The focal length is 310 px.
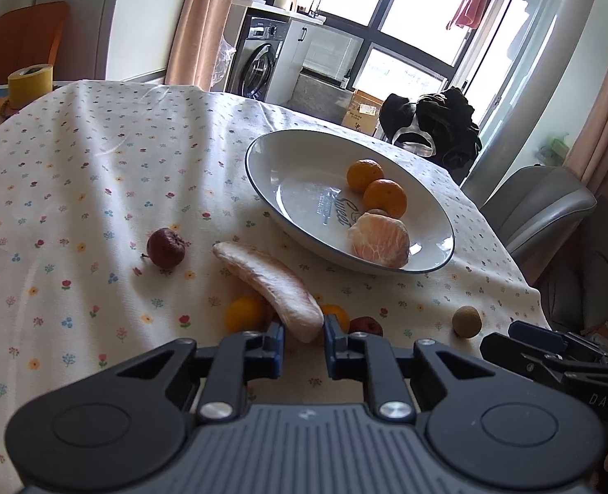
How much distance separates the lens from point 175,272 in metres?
0.187

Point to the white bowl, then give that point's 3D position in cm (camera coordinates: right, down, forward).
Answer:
(269, 179), at (-3.1, -6.0, 26.9)

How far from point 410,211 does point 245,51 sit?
156.1cm

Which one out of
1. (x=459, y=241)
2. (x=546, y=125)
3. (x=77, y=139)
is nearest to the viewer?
(x=77, y=139)

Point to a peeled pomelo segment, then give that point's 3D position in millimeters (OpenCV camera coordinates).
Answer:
(269, 282), at (-18, 19, 160)

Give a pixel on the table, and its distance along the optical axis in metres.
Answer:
(84, 171), 0.206 metres

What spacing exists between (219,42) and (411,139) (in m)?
0.903

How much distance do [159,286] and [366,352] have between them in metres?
0.142

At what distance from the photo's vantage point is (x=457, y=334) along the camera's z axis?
0.756 feet

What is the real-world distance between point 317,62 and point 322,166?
8.929 feet

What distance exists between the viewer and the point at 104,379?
0.061 meters

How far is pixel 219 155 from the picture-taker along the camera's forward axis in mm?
299

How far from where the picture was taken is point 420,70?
2.273 m

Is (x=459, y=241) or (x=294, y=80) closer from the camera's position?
(x=459, y=241)

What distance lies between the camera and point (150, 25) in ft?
2.387

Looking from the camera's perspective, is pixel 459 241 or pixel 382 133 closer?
pixel 459 241

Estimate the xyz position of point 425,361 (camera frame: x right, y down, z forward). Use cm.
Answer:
(3.6, 3.4, 8.0)

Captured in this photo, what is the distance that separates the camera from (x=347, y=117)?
233.4 cm

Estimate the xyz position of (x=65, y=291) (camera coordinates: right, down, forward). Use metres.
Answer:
(-0.147, 0.027, 0.145)

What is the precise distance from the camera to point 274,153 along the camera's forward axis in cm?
29.0
